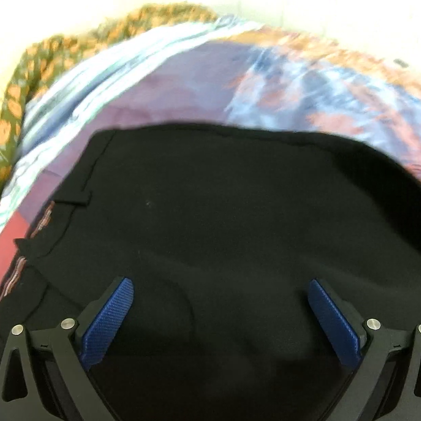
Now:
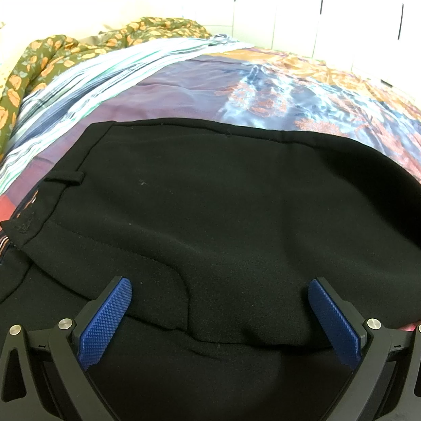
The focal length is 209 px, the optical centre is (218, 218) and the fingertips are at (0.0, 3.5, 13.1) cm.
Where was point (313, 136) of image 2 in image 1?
[322, 137]
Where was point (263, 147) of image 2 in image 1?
[271, 150]
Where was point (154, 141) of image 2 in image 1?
[159, 149]
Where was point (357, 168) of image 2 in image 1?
[369, 173]
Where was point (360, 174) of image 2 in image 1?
[372, 179]
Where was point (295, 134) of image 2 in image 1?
[303, 136]
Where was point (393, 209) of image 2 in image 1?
[404, 217]
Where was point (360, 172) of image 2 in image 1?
[372, 177]
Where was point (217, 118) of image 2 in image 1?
[223, 118]
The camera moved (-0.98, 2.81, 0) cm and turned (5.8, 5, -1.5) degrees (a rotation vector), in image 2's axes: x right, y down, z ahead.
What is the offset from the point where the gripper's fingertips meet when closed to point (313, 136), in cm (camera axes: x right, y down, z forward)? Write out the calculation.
In image 1: (322, 137)
Lens distortion: large, but it has little effect on this depth
Corrected for the turn = (322, 137) rotated by (-5.8, -5, 1.5) degrees = (299, 165)
Disparity in y = 165 - 136 = 29 px
Pixels from centre = 165 - 218 = -53 px
Depth = (focal length * move down - pixels from centre * move ahead) / disparity = (209 * 2.81 - (-53) * 0) / 29 = (587.29 - 0) / 29 = 587.29 / 29 = 20.3 cm
Right of the camera: about 10.6 cm
Down from the camera: about -9.1 cm
Offset = (right, down, depth) - fingertips = (10.6, -9.1, 20.3) - (0.0, 3.5, 13.1) = (10.6, -12.6, 7.2) cm
Between the fingers? no
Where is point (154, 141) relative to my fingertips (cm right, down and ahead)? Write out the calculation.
In image 1: (159, 149)
Lens distortion: too large to triangulate
Depth: about 19.3 cm
Right of the camera: about -6.4 cm
Down from the camera: about -7.7 cm
Offset = (right, down, depth) - fingertips = (-6.4, -7.7, 19.3) - (0.0, 3.5, 13.1) = (-6.4, -11.2, 6.2) cm
Between the fingers? no
